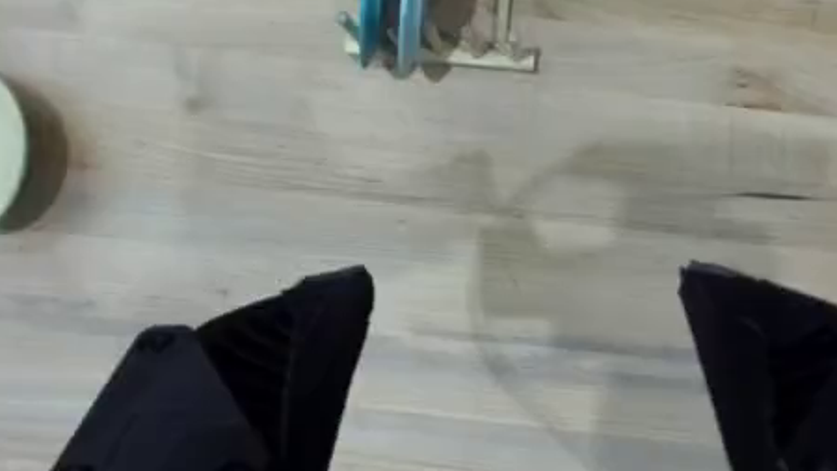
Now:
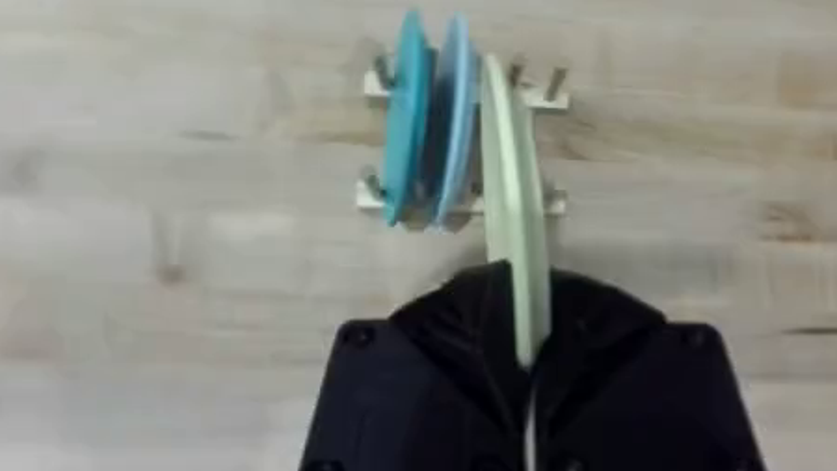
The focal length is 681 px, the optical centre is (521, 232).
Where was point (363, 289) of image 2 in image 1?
[354, 128]
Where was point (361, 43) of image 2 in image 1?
out of view
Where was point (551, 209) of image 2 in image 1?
[521, 65]
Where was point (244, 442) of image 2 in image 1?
[252, 251]
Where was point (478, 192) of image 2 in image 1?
[455, 44]
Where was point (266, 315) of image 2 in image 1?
[270, 146]
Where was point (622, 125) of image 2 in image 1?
out of view
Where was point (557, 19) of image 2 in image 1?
out of view
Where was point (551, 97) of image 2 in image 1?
out of view
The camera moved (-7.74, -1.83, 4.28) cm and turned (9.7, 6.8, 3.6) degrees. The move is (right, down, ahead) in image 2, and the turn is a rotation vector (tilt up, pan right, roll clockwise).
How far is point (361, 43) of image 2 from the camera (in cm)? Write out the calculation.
Match in image 1: out of view, so can't triangulate
Depth by eye ≈ 43.1 cm
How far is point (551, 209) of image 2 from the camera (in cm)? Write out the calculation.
Match in image 1: (521, 65)
Lens distortion: small
With the camera's turn undone = (521, 65) rotated by (-9.7, -6.8, -3.6) degrees = (434, 186)
Disparity in x = 434 − 551 = -117 px
Pixels from centre = 434 − 521 = -87 px
Depth = (focal length × move right − pixels from centre × move ahead) / disparity = (681 × (-7.74) − (-87) × 4.28) / (-117) = (-5270.94 − (-372.36)) / (-117) = -4898.58 / (-117) = 41.9 cm
